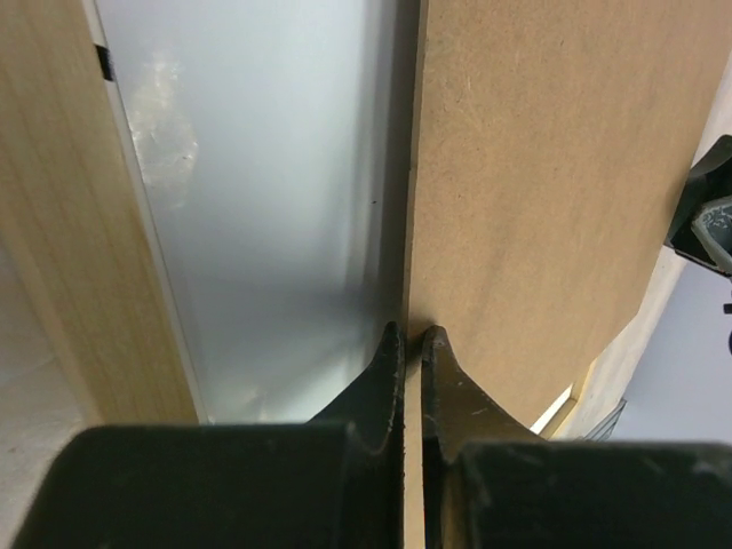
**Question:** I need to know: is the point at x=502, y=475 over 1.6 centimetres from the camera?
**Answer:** Yes.

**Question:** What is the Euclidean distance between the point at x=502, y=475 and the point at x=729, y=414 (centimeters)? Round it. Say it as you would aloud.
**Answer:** Ninety-four centimetres.

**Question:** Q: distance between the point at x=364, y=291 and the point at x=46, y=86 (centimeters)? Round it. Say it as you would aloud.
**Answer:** Ten centimetres.

